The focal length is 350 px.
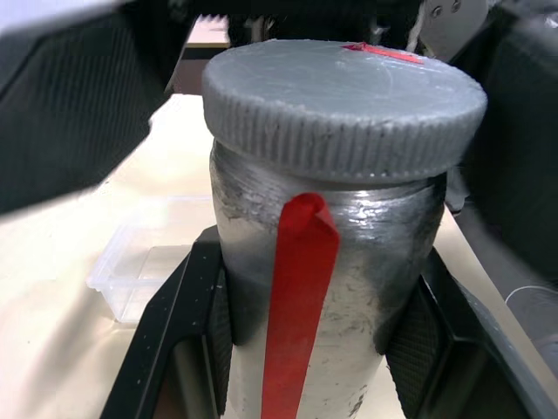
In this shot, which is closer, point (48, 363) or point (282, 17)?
point (282, 17)

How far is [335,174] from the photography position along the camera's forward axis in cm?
5.1

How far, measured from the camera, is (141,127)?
72 mm

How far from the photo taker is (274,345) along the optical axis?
0.066 m

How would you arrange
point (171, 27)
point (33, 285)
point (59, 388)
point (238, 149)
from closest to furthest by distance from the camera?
point (238, 149)
point (171, 27)
point (59, 388)
point (33, 285)

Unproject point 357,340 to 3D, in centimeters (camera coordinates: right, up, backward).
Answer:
(1.6, -2.5, -6.7)

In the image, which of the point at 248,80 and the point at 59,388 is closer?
the point at 248,80

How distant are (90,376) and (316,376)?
0.609ft

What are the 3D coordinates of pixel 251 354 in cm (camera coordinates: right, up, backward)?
(-0.6, -3.3, -7.7)

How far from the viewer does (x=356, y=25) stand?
0.078 m

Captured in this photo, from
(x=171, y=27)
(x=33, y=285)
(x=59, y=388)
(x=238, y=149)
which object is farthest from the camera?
(x=33, y=285)

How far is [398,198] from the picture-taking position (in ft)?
0.182

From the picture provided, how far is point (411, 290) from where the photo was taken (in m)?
0.067

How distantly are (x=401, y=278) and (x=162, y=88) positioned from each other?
0.065 m

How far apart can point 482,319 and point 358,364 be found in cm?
2.6

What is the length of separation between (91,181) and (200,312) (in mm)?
31

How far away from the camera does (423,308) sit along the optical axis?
0.064 meters

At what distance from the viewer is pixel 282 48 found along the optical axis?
0.070 metres

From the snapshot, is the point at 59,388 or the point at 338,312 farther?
the point at 59,388

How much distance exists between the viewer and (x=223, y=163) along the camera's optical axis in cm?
6.1

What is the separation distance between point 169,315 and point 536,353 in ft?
0.799

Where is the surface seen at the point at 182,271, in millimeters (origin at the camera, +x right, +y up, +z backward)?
(-19, -12, -69)

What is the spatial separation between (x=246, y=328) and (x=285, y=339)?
12 millimetres
